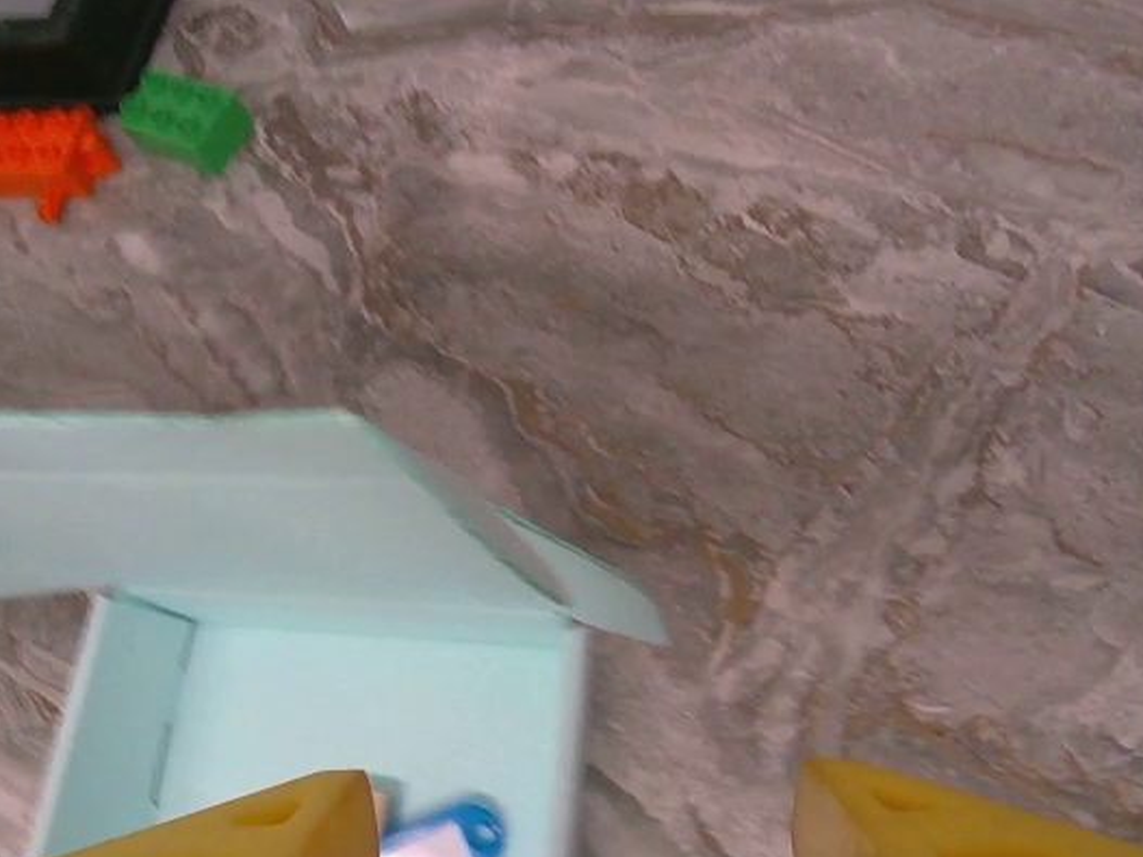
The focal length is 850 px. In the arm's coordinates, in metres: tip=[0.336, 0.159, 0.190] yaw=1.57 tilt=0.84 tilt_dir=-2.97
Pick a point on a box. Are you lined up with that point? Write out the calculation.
Box: at (213, 658)
Spot straight below the gripper: (697, 817)
Error right in the image ≈ -0.164 m
Error up in the image ≈ 0.054 m
Image right, in the arm's axes = (cos(yaw), sin(yaw)) = (cos(1.57), sin(1.57)) = (0.001, 1.000)
Image up, in the arm's axes = (-sin(yaw), cos(yaw)) = (-1.000, 0.001)
Move = error right · image right + error up · image up = -0.164 · (0.001, 1.000) + 0.054 · (-1.000, 0.001) = (-0.054, -0.164) m
Goal = tip + move = (0.336, 0.159) + (-0.054, -0.164) = (0.282, -0.005) m
Distance to move = √((-0.054)² + (-0.164)²) = 0.173 m
Lined up (within 0.02 m)? 0.173 ≥ 0.02, so no
